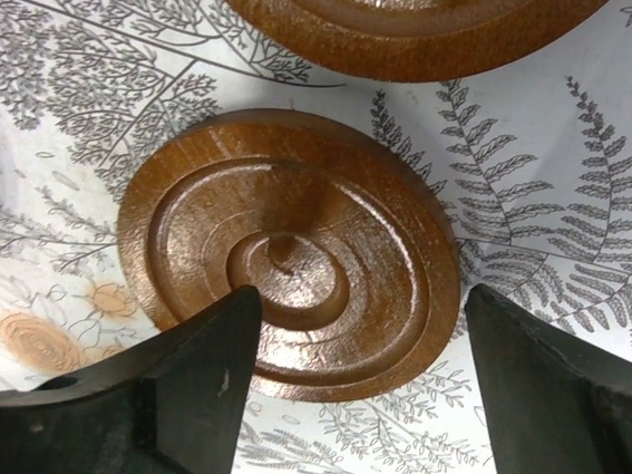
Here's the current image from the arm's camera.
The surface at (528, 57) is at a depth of 4.3 inches.
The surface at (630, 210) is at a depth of 4.8 inches.
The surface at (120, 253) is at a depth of 6.4 inches.
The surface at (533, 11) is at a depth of 3.6 inches.
